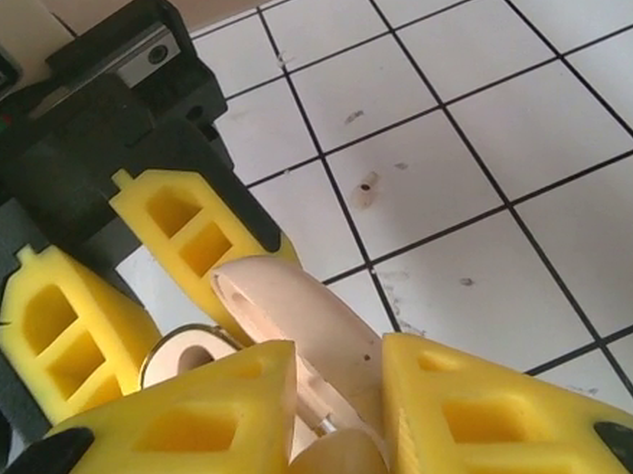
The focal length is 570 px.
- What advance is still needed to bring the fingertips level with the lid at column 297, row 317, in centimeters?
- Close to 1 centimeter.
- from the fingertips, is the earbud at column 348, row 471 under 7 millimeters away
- Nope.
